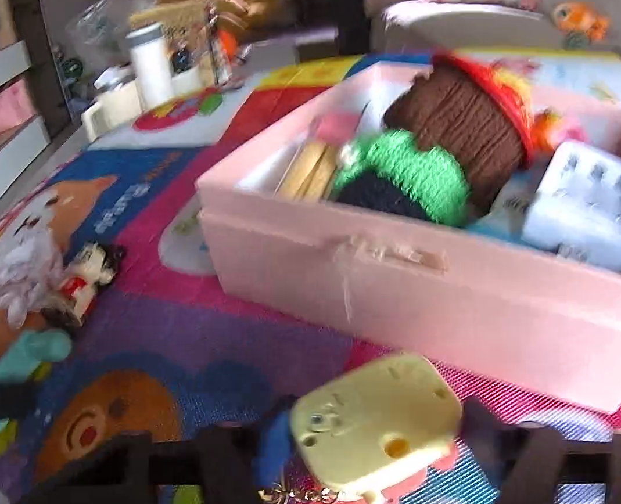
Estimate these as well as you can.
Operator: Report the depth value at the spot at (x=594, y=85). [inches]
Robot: Looks like 12.6 inches.
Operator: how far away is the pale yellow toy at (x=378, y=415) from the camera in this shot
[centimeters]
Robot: I'd estimate 11.3 centimeters.
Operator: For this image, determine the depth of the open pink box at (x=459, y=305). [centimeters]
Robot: Somewhere near 14.3 centimeters.
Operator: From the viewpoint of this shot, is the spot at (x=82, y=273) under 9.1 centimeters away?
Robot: no
